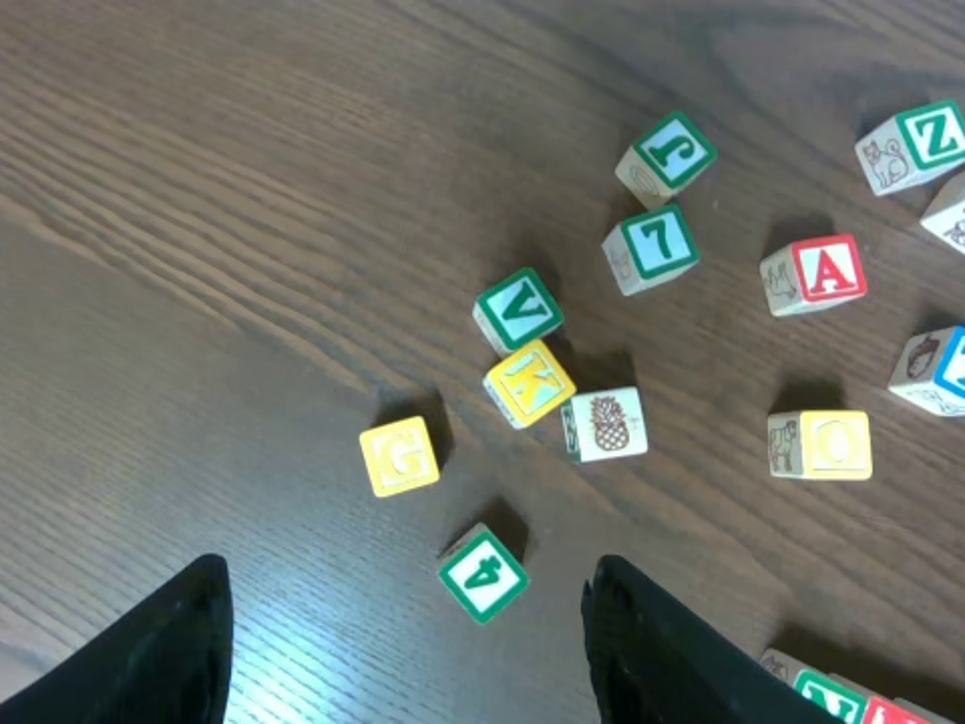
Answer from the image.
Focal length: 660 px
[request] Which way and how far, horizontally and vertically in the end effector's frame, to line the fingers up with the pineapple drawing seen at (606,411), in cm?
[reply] Right by 9.1 cm; down by 7.5 cm
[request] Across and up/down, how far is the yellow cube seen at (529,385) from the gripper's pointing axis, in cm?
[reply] Right by 5.7 cm; down by 6.6 cm
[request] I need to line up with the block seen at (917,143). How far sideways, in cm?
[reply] Right by 24.1 cm
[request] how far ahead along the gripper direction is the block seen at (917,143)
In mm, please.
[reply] Approx. 247 mm
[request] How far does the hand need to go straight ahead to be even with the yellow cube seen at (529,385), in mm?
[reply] Approx. 189 mm
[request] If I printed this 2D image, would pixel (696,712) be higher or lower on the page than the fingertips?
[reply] Lower
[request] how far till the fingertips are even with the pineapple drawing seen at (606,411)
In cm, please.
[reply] Approx. 18.1 cm
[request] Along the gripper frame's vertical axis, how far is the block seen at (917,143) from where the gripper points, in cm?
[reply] Up by 3.1 cm
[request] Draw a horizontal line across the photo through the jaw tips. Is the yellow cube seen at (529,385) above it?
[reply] Yes
